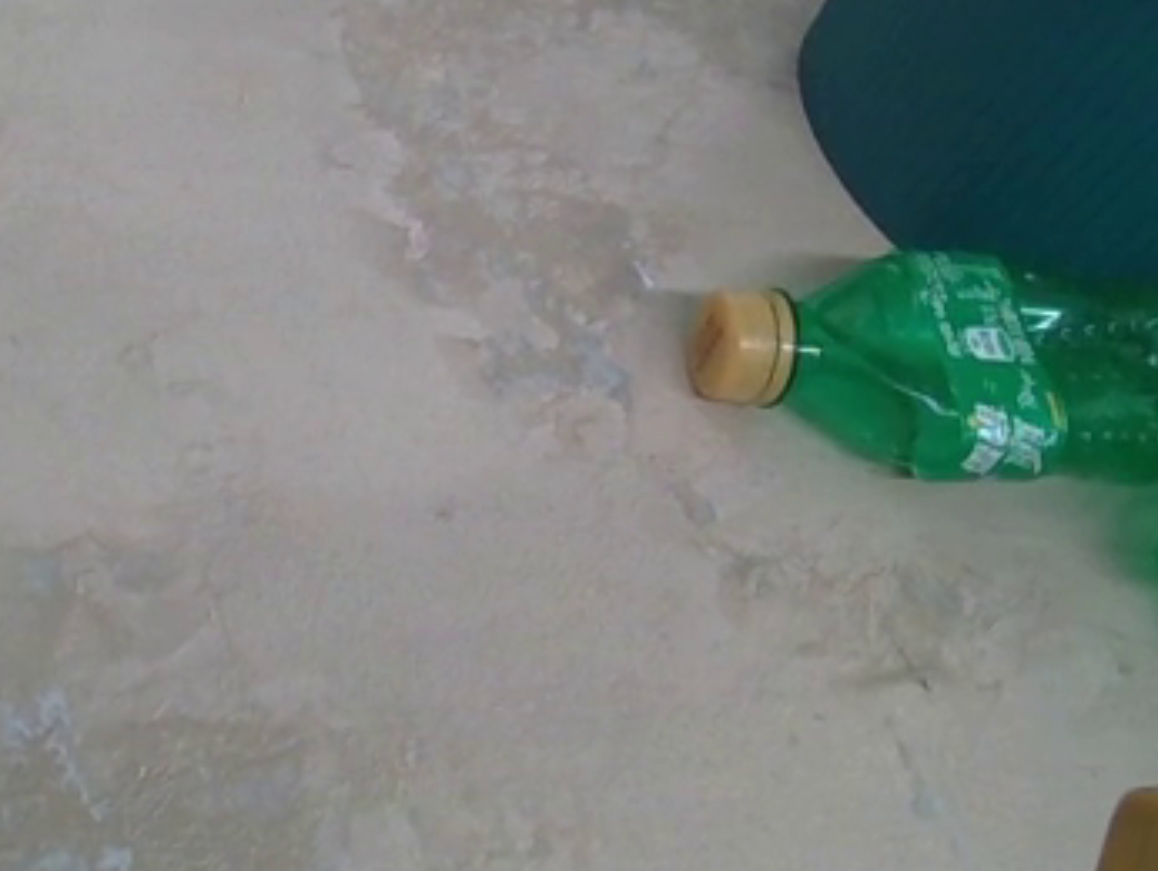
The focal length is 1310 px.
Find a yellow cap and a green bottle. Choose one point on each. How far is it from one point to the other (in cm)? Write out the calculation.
Yellow cap: pixel (744, 340), depth ≈ 34.3 cm
Green bottle: pixel (952, 366), depth ≈ 34.7 cm
Difference across the image ≈ 5.7 cm
Depth difference = 34.7 - 34.3 = 0.4 cm
Distance = sqrt(difference across the image^2 + depth difference^2) = sqrt(5.7^2 + 0.4^2) = 5.7 cm
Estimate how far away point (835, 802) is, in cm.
29.7
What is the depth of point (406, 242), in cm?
35.8
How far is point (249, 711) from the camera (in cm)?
26.5
